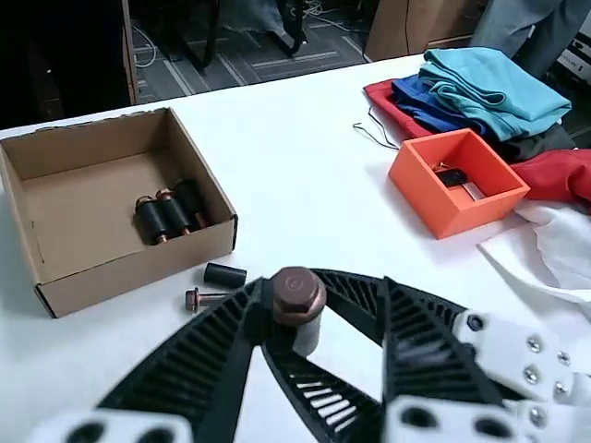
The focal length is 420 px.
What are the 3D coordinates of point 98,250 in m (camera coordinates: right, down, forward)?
(-0.169, 0.026, 0.358)

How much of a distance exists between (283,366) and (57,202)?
328 millimetres

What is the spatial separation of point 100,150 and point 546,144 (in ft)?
1.672

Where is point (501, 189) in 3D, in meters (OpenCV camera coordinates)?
(0.227, -0.034, 0.462)

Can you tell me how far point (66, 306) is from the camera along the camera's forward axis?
1.029 feet

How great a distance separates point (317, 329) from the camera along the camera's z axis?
14.9 centimetres

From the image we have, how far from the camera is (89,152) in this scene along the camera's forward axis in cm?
40.1

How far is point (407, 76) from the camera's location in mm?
564

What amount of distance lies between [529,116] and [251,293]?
0.493 metres

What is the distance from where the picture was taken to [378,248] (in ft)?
1.352

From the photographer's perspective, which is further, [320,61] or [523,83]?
[320,61]

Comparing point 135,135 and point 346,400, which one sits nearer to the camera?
point 346,400

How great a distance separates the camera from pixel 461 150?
1.614 ft

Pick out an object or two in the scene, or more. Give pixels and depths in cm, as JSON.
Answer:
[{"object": "spare bolt", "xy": [205, 297], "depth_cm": 34.0}]

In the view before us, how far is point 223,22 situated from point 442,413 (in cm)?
197.4

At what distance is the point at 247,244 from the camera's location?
0.389 metres

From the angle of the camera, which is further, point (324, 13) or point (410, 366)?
point (324, 13)

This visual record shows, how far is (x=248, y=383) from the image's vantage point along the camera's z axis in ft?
1.024
